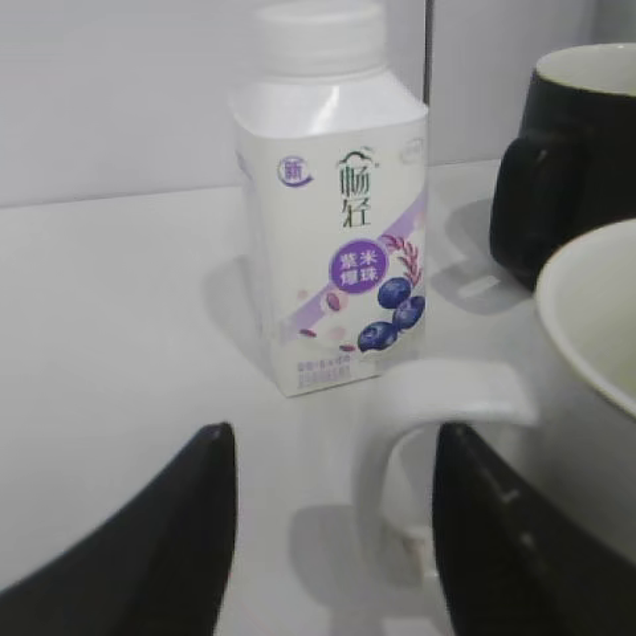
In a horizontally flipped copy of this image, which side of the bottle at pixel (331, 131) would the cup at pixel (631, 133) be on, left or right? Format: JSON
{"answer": "left"}
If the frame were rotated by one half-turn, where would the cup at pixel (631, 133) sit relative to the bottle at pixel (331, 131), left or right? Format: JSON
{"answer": "left"}
